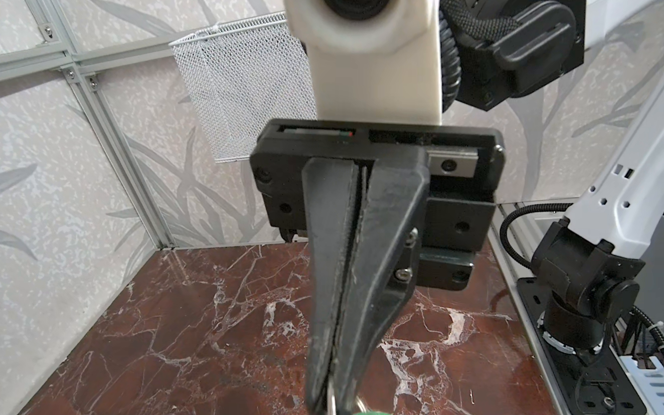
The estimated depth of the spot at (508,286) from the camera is 50.5cm.
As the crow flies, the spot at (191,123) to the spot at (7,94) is 27.0cm.
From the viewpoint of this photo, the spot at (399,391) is 39.5cm away.
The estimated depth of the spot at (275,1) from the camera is 57.7cm.
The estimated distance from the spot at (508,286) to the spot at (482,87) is 40.3cm.
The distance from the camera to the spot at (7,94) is 54.8cm.
